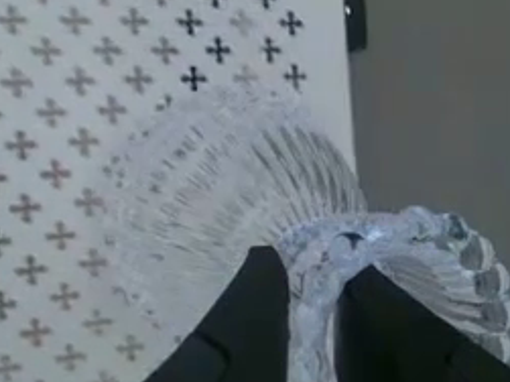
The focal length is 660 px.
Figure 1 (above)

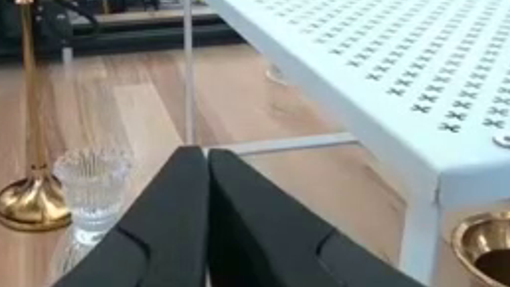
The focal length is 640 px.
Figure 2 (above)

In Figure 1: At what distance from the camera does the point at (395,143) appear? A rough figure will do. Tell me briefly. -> Depth: 134 centimetres.
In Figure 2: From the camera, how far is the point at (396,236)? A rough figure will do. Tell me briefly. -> That's 43 centimetres.
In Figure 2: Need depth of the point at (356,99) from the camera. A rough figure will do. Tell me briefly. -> The point at (356,99) sits about 23 centimetres away.
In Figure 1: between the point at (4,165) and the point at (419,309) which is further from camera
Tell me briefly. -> the point at (4,165)
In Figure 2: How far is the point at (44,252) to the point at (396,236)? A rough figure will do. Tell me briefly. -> Around 22 centimetres.
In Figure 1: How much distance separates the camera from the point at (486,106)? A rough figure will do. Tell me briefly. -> It's 143 centimetres away.
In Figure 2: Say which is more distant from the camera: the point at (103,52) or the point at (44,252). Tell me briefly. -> The point at (103,52) is the more distant one.
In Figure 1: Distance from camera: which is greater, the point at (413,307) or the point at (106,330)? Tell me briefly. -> Probably the point at (106,330).
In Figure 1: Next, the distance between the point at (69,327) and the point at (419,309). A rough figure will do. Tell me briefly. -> Around 11 centimetres, point to point.
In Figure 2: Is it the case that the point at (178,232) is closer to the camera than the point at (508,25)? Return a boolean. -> True
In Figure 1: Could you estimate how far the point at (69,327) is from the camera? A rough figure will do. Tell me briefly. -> Looks like 17 centimetres.
